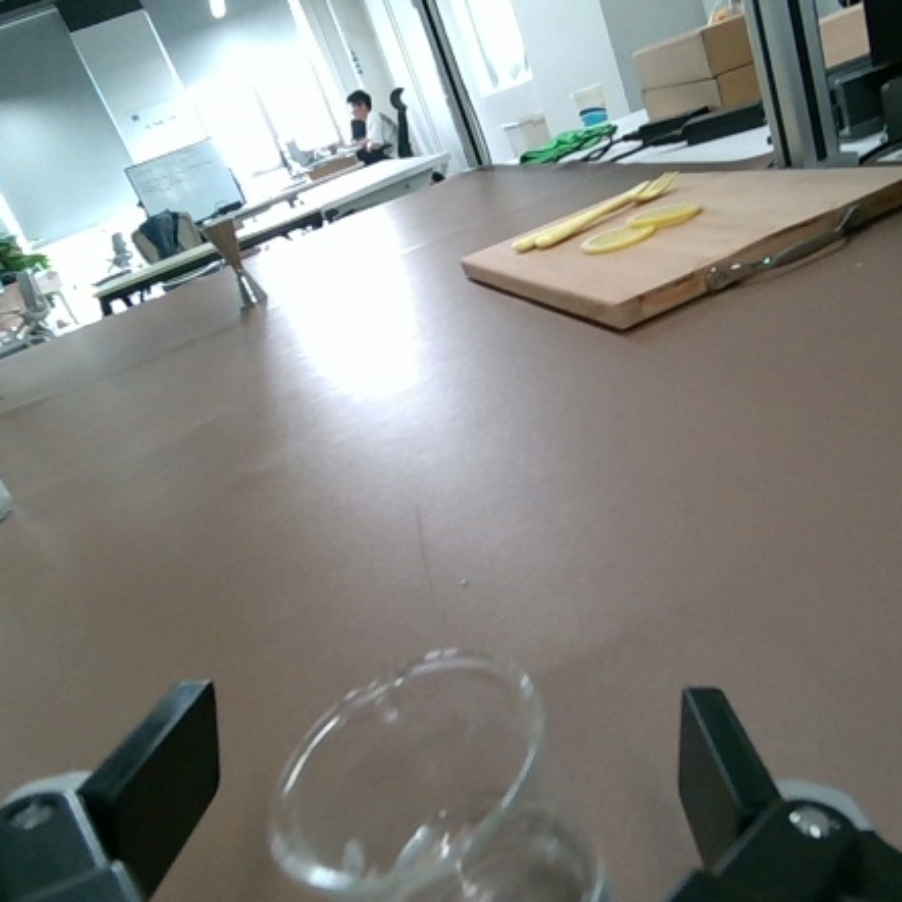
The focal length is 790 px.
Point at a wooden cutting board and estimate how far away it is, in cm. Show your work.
Location: (758, 213)
Edges: (523, 297), (889, 167)
Apparent size = sqrt((889 - 523)^2 + (297 - 167)^2) = 388 px
Real size: about 26.9 cm
Distance from the camera = focal length * real size / apparent size = 790 * 26.9 / 388 = 54.8 cm
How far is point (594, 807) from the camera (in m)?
0.181
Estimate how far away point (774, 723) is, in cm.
18.6
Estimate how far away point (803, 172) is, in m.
0.614
